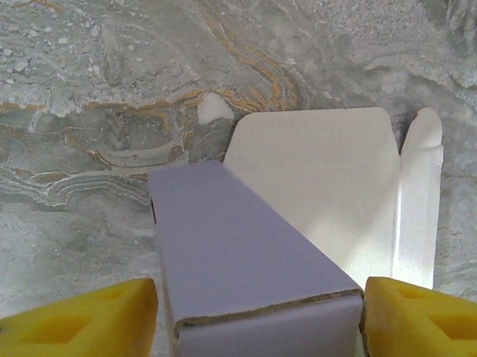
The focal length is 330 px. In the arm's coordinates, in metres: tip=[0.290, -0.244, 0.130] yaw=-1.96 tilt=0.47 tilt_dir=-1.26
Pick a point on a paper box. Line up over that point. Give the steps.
Paper box: pixel (327, 189)
Going straight down, the gripper lands at: (259, 297)
Offset right in the image ≈ 0.095 m
Offset up in the image ≈ 0.002 m
Image right, in the arm's axes = (cos(yaw), sin(yaw)) = (cos(-1.96), sin(-1.96)) = (-0.379, -0.925)
Image up, in the arm's axes = (-sin(yaw), cos(yaw)) = (0.925, -0.379)
Move = offset right × image right + offset up × image up = 0.095 × (-0.379, -0.925) + 0.002 × (0.925, -0.379) = (-0.034, -0.089) m
New position = tip + move = (0.290, -0.244) + (-0.034, -0.089) = (0.256, -0.333) m
Length of the move = √((-0.034)² + (-0.089)²) = 0.095 m
Lined up before the move (within 0.02 m)? 0.095 ≥ 0.02, so no
